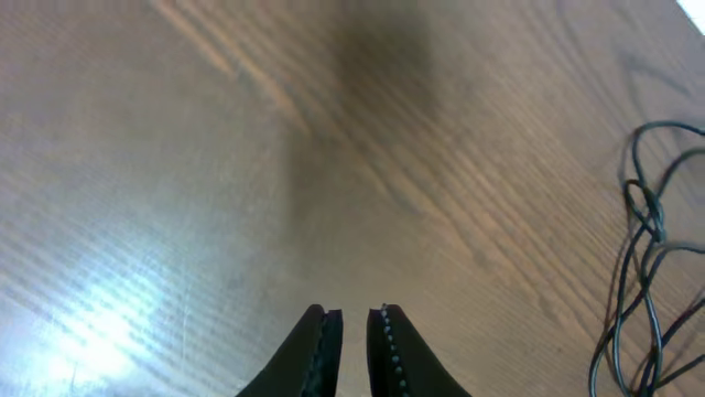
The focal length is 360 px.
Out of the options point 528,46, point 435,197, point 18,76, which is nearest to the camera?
point 18,76

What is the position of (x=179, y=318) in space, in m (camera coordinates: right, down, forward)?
(-0.111, 0.075, 0.223)

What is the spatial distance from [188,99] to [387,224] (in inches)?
6.19

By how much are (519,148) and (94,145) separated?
0.308 m

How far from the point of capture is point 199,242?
0.743 feet

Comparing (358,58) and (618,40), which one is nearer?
(358,58)

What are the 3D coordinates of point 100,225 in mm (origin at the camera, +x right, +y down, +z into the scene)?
(-150, 16, 209)

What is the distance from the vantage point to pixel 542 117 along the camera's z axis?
31.0 cm

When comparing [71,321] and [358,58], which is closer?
[71,321]

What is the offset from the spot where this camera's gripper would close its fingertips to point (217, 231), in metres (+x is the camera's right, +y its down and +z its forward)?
(-0.087, -0.013, 0.134)

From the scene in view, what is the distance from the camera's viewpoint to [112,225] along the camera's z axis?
0.693 feet

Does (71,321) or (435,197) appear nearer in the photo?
(71,321)

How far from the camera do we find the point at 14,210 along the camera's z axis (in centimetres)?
19.7

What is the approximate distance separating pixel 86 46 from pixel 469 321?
323 mm

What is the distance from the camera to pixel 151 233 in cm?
21.8

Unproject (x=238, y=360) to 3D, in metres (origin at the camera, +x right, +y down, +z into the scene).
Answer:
(-0.077, 0.106, 0.234)

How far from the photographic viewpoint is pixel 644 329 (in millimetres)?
352

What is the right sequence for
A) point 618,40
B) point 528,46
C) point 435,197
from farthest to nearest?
point 618,40 > point 528,46 > point 435,197

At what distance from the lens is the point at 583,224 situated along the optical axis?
32.5 cm

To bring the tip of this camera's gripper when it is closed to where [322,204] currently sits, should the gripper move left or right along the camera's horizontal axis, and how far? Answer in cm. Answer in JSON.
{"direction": "left", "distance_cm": 2.2}

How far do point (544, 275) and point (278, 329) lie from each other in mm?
230

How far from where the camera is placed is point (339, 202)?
25.4cm

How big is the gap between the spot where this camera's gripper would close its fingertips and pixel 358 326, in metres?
0.175

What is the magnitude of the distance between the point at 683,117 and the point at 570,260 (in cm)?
20.8

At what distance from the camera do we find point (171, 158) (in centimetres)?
22.1

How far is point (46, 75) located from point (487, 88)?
298mm

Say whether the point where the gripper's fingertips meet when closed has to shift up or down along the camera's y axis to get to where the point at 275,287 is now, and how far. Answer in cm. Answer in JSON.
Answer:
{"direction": "down", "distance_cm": 2.6}
